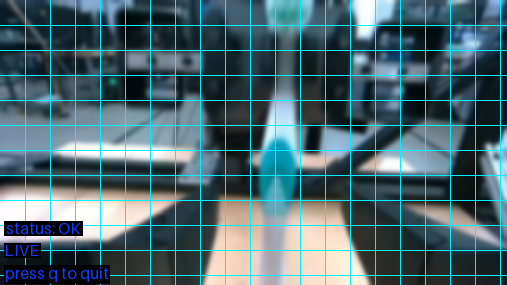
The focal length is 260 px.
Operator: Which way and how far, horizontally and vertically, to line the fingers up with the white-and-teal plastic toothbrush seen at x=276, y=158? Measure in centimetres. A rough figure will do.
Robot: Roughly 0 cm to the left and 2 cm up.
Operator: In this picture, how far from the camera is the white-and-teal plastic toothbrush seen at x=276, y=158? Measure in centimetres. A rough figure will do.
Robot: It's roughly 9 cm from the lens.
